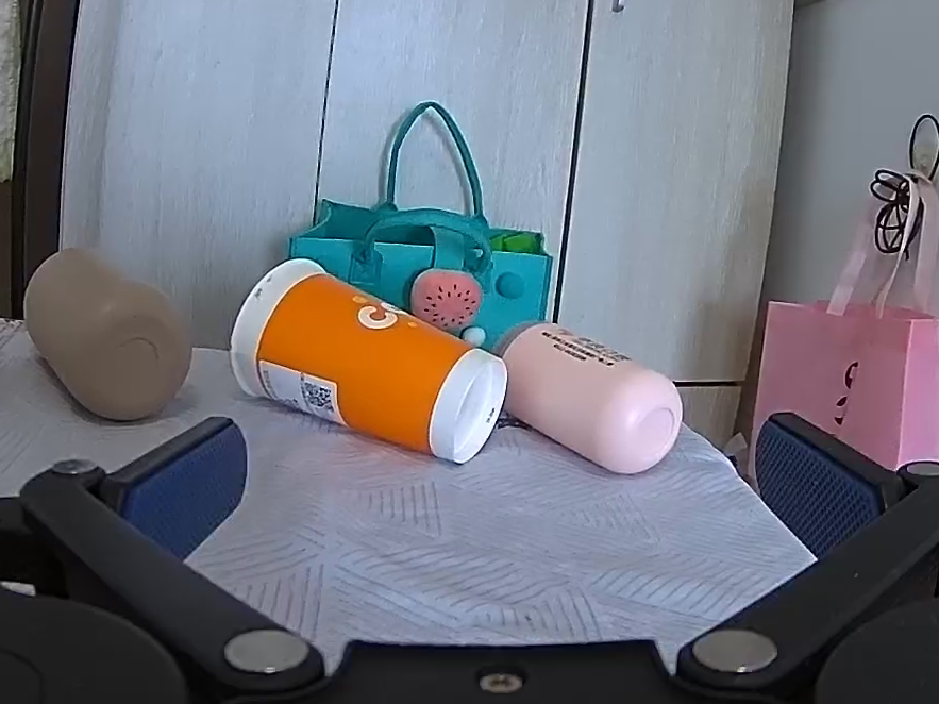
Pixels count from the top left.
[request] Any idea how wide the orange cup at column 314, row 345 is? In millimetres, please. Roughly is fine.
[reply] 68
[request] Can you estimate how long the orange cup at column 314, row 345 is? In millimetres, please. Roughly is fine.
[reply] 151
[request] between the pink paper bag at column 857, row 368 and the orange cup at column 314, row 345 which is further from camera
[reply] pink paper bag
